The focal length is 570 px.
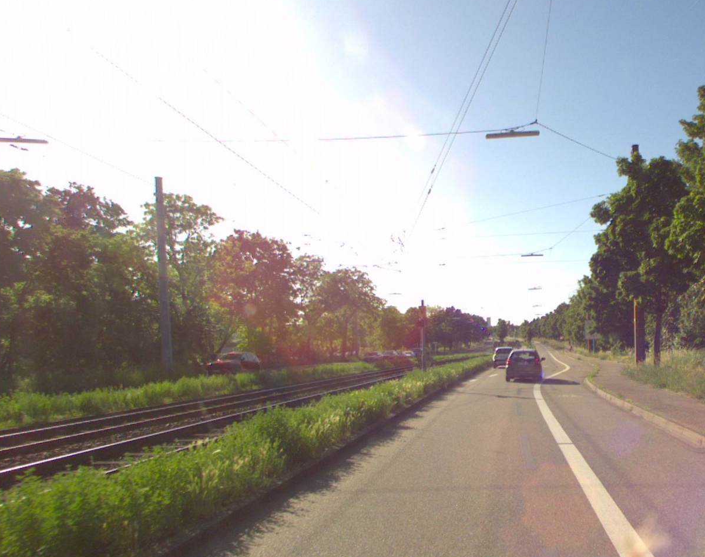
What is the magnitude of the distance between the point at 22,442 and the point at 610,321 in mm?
50219

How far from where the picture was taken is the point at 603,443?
26.8ft

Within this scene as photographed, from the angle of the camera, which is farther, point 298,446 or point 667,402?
point 667,402

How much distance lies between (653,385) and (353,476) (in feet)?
46.1

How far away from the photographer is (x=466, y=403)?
617 inches

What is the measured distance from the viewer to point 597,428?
9779 mm

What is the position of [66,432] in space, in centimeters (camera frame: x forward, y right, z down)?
(1362, -573, 326)

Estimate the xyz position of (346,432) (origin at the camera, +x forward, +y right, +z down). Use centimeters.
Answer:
(948, -4, 250)

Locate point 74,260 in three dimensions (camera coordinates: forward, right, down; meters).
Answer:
(31.93, -12.57, -0.59)

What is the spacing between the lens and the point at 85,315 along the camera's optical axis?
3710cm

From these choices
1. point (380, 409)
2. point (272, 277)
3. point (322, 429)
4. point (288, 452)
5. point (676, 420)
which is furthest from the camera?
point (272, 277)

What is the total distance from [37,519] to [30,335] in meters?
33.5

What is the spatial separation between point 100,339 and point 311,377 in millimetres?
20451

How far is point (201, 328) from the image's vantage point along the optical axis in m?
50.0

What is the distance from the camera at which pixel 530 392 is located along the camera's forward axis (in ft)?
62.7

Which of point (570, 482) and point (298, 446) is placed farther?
point (298, 446)

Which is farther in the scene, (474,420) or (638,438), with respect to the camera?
(474,420)

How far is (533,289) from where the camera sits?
63.9 metres

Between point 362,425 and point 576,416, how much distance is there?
4.90m

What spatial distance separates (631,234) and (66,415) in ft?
62.8

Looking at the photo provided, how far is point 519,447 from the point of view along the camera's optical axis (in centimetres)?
817

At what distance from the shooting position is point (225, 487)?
5.79 m

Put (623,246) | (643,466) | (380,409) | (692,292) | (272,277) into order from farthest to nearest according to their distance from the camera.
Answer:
(272,277) > (692,292) > (623,246) > (380,409) > (643,466)
